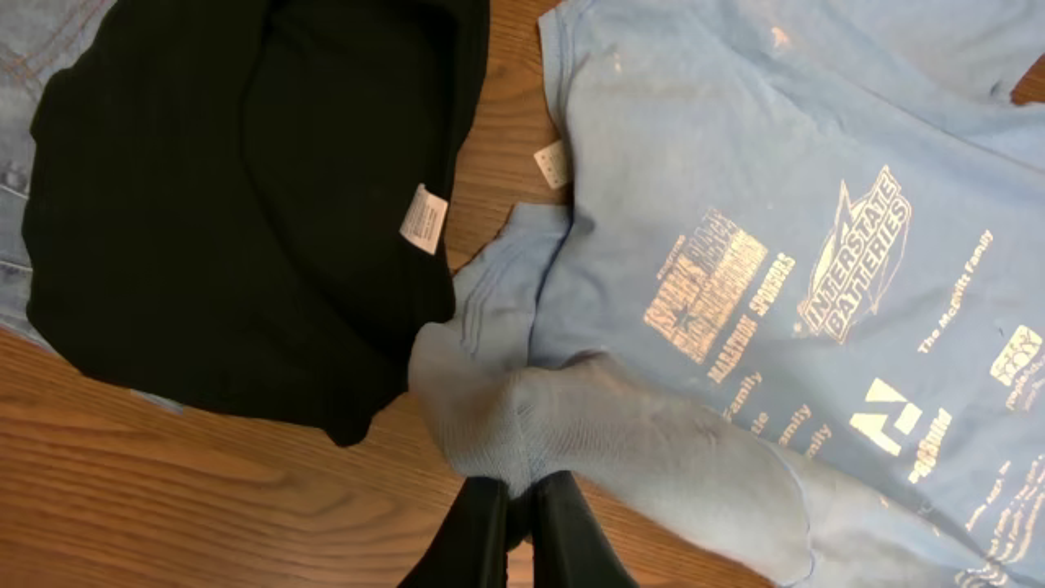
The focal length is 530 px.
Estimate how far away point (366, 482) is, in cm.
32.7
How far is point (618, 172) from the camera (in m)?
0.35
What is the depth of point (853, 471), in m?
0.36
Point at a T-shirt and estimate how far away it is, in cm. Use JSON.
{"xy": [795, 268], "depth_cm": 35.5}
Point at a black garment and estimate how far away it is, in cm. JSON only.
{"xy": [249, 124], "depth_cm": 23.3}
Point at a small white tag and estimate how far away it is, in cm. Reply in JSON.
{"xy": [422, 222], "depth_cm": 25.0}
